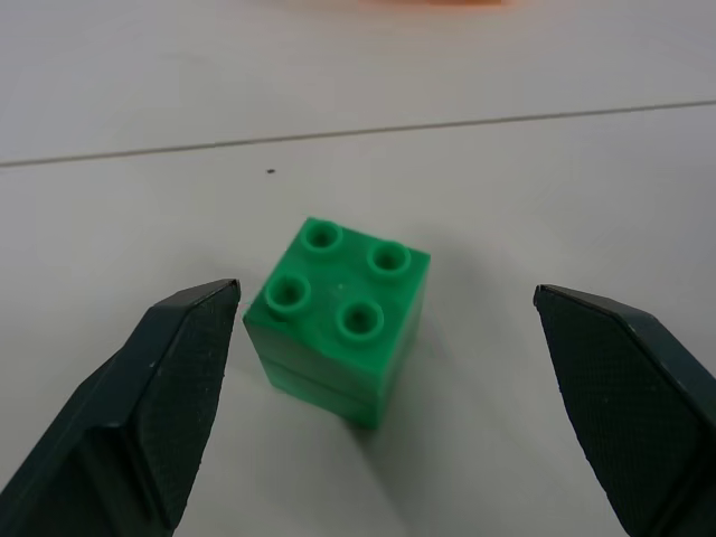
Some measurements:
Depth estimate for pixel 449,449, please. Round it.

Approximately 11 cm.

Say the depth of pixel 219,309. Round it.

Approximately 9 cm.

For my depth test, please say which of pixel 339,410 and pixel 223,320 is the farther object.

Pixel 339,410.

Camera-to-pixel 297,310 range? Round it.

Approximately 10 cm.

Can you tell if pixel 311,229 is closer to the camera than pixel 688,361? Reply YES or NO.

NO.

